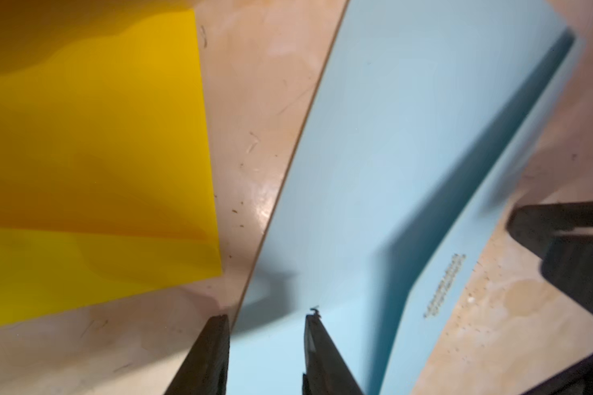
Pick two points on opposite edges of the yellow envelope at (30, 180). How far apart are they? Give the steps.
Actual size: about 6.3 cm
Endpoints: (6, 74), (61, 310)
Size in pixels = sqrt((61 - 6)^2 + (310 - 74)^2) = 242 px
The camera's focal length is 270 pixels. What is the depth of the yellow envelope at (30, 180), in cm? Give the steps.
Depth = focal length * actual size / size in pixels = 270 * 6.3 / 242 = 7.0 cm
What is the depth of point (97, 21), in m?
0.064
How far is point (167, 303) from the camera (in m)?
0.092
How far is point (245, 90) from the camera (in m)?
0.080
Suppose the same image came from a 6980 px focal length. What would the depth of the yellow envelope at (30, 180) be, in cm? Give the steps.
Depth = focal length * actual size / size in pixels = 6980 * 6.3 / 242 = 181.7 cm
